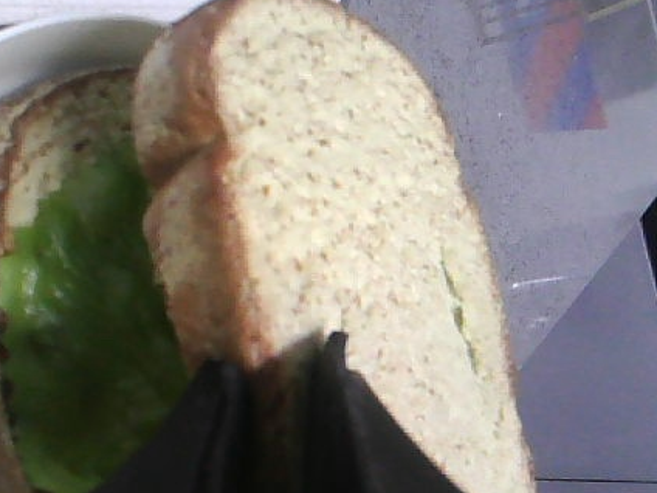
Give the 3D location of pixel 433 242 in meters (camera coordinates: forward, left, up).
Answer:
(0.177, -0.024, 0.001)

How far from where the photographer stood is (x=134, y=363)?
0.152 metres

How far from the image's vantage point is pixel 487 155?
405 mm

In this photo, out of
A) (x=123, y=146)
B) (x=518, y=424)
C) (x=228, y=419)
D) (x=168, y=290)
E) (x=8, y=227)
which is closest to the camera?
(x=228, y=419)

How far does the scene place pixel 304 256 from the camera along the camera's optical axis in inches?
5.09

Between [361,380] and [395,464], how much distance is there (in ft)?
0.080

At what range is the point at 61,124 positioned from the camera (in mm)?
155

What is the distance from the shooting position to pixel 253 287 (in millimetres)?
116

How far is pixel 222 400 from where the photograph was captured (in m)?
0.103

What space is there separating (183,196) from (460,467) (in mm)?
89

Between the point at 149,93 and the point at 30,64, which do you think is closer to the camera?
the point at 149,93

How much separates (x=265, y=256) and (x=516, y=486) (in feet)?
0.323

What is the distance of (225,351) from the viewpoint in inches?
4.55

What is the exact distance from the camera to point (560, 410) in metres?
1.042

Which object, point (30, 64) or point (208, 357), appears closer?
point (208, 357)

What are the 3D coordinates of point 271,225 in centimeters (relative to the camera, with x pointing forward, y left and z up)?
(12.3, 0.9, 0.3)

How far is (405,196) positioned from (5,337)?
0.088 metres
